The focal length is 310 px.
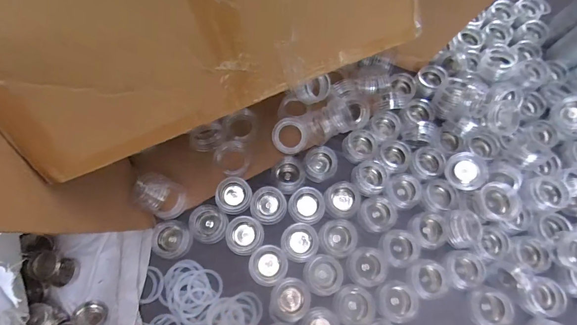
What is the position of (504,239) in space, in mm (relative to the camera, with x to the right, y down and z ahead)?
(367, 130, 527)

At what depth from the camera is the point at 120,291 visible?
0.49 m

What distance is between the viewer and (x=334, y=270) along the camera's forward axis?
0.52m

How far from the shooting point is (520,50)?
2.203ft

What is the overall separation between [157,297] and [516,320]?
0.57 meters

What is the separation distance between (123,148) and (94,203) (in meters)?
0.13

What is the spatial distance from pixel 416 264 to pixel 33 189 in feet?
1.73

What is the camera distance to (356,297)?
50.5 cm

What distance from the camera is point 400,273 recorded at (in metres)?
0.51

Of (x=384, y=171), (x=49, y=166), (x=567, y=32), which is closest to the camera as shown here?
(x=49, y=166)

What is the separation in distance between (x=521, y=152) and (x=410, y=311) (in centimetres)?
34.1

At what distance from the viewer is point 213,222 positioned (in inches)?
21.59

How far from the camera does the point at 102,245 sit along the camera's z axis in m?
0.52

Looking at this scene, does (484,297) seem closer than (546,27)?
Yes

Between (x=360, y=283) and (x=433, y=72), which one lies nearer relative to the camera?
(x=360, y=283)

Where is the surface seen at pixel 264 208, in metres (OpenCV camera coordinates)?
(-0.044, 0.083, 0.560)

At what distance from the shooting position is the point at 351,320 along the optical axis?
493mm

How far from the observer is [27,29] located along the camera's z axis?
26.5cm

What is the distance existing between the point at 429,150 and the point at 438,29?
9.37 inches

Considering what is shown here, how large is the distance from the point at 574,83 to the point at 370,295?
0.63 metres

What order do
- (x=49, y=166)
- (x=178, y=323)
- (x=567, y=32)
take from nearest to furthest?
(x=49, y=166) < (x=178, y=323) < (x=567, y=32)

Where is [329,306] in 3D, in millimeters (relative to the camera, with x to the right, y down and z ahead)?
(67, 232, 501)

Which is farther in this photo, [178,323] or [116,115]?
[178,323]
